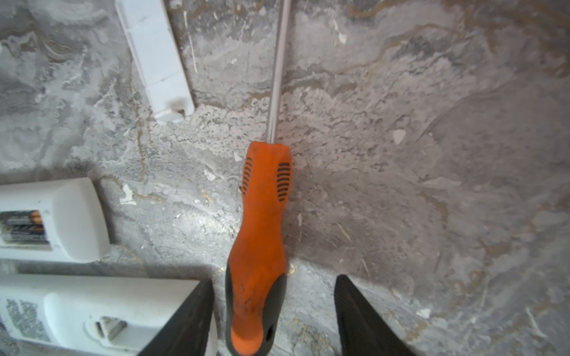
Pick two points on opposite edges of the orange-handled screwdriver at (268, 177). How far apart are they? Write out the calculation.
True span: about 2.2 cm
Edge pixels: (242, 176), (291, 179)
Span in the image = sqrt((291 - 242)^2 + (179 - 176)^2) = 49 px
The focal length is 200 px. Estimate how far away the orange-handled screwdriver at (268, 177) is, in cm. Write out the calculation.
Depth = focal length * true span / span in the image = 200 * 2.2 / 49 = 9.0 cm
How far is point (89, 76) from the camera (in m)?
0.115
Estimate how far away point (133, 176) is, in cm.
12.3
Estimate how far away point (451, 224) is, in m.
0.091
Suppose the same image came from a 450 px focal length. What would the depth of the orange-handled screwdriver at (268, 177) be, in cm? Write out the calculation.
Depth = focal length * true span / span in the image = 450 * 2.2 / 49 = 20.2 cm
